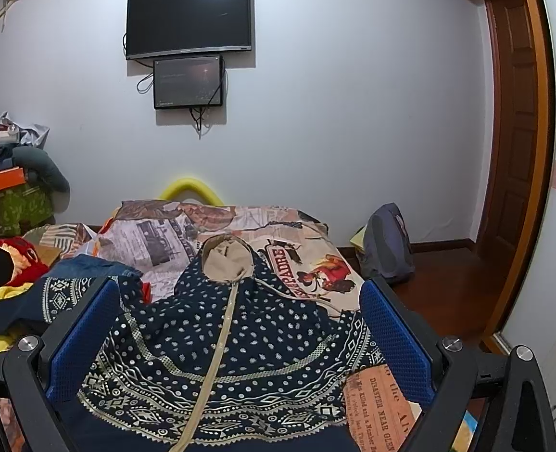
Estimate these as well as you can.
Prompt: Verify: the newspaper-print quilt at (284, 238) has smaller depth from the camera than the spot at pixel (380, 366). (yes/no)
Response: No.

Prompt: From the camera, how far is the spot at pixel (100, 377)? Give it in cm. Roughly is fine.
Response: ~36 cm.

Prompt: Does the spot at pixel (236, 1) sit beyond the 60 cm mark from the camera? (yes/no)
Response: Yes.

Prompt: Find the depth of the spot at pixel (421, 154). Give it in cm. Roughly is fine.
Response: ~175 cm.

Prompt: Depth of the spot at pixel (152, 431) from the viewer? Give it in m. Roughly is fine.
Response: ~0.27 m.

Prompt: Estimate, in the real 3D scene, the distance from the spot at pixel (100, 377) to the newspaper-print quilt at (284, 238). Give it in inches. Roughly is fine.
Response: ~26 in.

